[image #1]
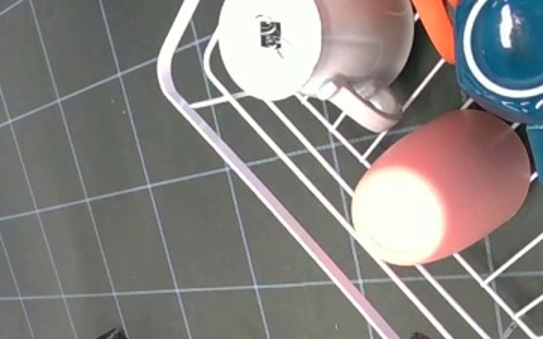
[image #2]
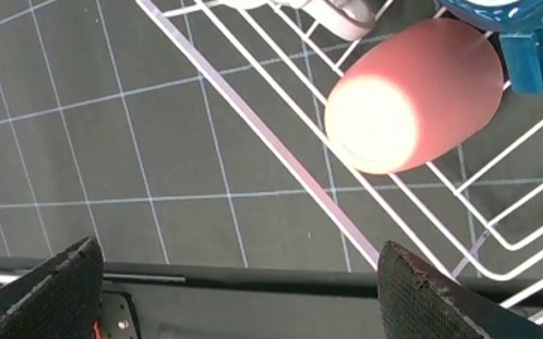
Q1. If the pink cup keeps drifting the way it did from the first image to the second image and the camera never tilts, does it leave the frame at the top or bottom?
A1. top

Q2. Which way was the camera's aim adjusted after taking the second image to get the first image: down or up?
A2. up

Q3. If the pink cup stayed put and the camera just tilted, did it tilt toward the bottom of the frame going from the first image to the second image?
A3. yes

